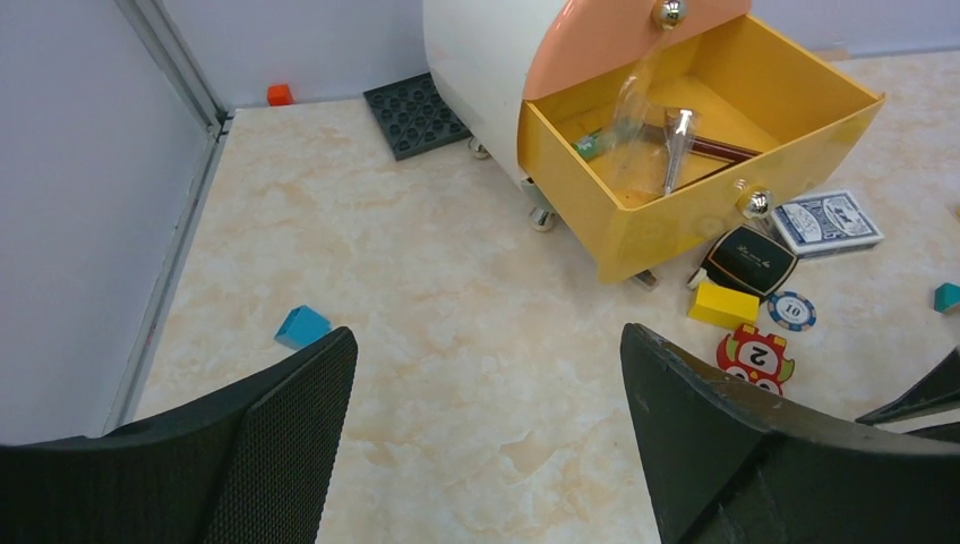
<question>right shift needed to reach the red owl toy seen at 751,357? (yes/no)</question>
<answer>Yes.</answer>
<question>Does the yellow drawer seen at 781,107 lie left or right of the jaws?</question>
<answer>The answer is right.</answer>
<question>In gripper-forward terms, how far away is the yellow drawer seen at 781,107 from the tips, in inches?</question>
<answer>The yellow drawer seen at 781,107 is 11.0 inches ahead.</answer>
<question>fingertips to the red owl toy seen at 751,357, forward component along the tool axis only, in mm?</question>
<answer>120 millimetres in the pointing direction.</answer>
